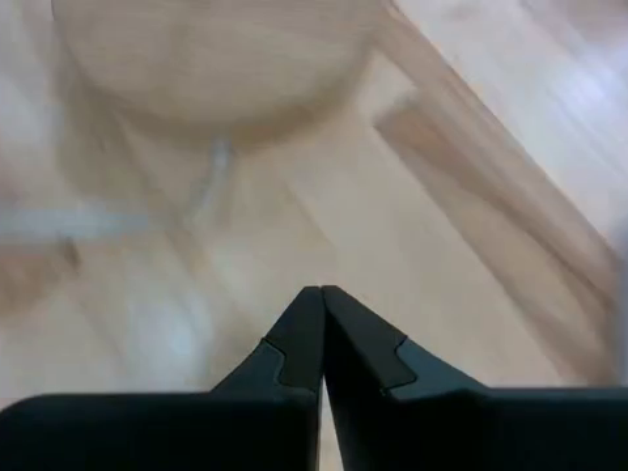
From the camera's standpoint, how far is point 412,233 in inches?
6.96

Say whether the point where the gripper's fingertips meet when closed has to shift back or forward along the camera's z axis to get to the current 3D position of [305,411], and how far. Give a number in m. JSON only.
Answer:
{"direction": "back", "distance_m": 0.074}

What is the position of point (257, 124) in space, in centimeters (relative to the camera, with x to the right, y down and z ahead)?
(-2.2, -4.3, 16.2)

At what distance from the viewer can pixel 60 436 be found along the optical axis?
0.033 metres

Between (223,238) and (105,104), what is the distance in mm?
87

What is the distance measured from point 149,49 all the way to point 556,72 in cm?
17.4

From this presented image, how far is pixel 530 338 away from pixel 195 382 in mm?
132

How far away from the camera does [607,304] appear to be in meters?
0.169

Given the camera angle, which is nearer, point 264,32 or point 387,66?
point 264,32

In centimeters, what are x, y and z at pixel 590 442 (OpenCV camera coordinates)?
(2.3, 1.8, 3.7)

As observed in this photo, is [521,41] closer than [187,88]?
No

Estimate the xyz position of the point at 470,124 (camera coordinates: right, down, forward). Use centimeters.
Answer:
(6.7, -4.8, 18.6)

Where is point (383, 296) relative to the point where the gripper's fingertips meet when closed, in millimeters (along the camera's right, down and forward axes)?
(23, 7, 62)

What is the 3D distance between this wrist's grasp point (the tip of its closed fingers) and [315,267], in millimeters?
65

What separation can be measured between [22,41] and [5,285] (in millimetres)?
120

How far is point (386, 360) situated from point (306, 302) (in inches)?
1.13

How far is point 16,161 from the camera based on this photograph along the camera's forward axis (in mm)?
186

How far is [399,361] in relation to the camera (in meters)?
0.068

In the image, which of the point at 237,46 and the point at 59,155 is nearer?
the point at 237,46

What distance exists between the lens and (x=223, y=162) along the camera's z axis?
0.184 metres

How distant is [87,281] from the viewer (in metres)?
0.175

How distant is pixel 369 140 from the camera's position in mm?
185

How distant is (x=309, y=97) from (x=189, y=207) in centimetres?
6.9

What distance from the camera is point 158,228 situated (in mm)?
179

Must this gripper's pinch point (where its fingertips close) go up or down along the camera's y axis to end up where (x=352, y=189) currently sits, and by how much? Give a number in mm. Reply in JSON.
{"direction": "up", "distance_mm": 37}
